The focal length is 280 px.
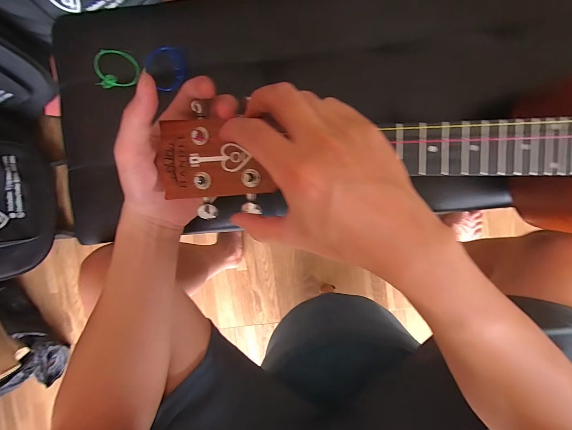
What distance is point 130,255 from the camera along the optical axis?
10.23 inches

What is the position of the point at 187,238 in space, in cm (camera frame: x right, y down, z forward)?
(-28.9, 6.9, 82.1)

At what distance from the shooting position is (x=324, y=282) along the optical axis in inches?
32.17

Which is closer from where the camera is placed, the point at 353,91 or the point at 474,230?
the point at 353,91

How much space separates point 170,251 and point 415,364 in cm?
34.5

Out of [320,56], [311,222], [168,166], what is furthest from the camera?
[320,56]

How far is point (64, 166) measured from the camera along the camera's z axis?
34.46 inches

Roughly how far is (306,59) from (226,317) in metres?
0.732

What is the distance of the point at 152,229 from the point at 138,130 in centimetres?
9.5

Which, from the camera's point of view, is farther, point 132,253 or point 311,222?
point 132,253

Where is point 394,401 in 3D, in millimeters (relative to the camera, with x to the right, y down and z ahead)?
(136, 232, 348)

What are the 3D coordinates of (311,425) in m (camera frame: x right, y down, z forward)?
(0.031, 0.260, 0.345)

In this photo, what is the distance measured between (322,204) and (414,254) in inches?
2.55

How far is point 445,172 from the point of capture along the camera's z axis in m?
0.274

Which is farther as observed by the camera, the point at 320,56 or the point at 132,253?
the point at 320,56

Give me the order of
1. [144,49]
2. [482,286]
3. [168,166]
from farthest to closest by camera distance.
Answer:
1. [144,49]
2. [168,166]
3. [482,286]

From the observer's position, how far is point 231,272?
0.842 metres

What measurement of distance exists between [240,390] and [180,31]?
442 mm

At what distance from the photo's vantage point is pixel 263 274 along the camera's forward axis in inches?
32.93

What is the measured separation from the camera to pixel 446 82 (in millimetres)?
376

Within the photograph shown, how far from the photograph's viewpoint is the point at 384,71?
1.314 ft

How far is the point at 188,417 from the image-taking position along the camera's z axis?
303 millimetres

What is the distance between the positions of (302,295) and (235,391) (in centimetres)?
50.2
